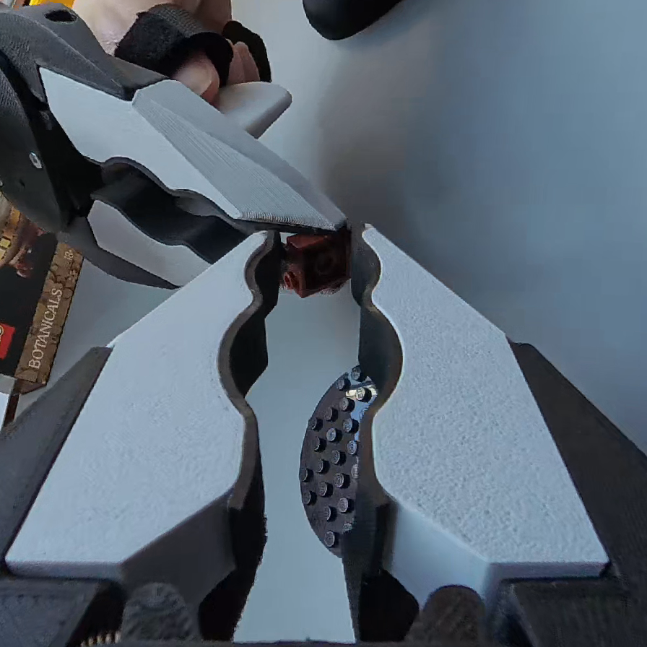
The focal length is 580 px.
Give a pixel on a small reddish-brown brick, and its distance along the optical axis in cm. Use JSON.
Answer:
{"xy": [318, 265], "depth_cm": 14.8}

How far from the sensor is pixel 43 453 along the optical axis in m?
0.08

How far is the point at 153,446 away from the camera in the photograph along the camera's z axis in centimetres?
7.9

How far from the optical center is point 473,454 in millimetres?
78

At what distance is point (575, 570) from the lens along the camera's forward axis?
0.07m

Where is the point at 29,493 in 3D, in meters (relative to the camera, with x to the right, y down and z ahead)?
(-0.036, 0.021, 0.073)

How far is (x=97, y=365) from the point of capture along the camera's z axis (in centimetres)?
9.2

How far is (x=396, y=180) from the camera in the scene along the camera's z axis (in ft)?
0.75

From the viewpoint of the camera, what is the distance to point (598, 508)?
71mm

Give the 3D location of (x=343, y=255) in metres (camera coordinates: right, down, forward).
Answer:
(0.005, -0.018, 0.150)

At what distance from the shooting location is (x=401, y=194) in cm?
22.4

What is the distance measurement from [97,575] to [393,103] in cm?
22.6
